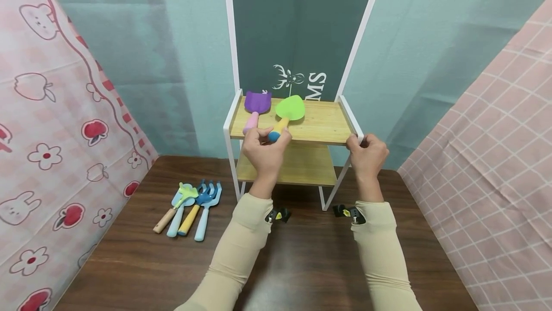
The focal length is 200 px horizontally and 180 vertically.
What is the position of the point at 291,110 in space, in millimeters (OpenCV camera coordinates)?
(46, -120, 473)

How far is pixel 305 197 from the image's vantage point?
70.2 centimetres

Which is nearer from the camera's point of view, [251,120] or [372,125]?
[251,120]

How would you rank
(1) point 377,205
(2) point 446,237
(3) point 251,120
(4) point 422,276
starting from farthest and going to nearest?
1. (2) point 446,237
2. (4) point 422,276
3. (3) point 251,120
4. (1) point 377,205

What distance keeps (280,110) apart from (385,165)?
0.64 metres

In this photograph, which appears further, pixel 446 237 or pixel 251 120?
pixel 446 237

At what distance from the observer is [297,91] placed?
60.3cm

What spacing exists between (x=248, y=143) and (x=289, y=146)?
31.8 centimetres

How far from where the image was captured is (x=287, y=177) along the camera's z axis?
0.57 meters

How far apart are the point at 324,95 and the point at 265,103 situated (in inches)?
8.37

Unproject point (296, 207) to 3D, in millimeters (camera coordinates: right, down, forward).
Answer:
(85, 194, 668)

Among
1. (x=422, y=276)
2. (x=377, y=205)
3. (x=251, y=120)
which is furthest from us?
(x=422, y=276)

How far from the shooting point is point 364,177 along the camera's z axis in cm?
38.8

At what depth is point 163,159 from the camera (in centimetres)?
80.2

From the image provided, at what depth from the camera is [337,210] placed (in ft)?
1.42

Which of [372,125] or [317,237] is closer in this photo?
[317,237]

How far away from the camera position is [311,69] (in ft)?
1.84

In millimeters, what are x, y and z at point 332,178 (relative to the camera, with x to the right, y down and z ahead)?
(177, 72, 577)

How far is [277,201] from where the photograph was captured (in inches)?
26.52

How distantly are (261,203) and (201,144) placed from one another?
522 millimetres

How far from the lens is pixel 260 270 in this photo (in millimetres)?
532

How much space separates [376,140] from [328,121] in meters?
0.14

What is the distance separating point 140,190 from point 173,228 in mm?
225
